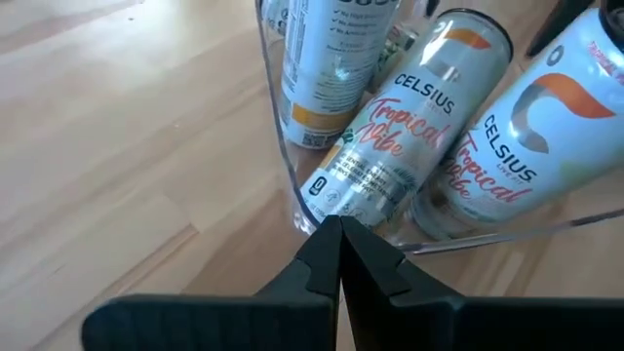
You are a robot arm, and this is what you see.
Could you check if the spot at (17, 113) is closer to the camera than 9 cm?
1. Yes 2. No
2

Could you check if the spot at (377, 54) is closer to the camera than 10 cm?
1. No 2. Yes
1

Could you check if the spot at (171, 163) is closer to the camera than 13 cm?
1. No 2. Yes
1

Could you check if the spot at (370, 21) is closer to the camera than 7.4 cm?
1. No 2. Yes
1

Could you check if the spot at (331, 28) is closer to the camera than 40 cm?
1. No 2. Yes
2

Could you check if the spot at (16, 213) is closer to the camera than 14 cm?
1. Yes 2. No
2

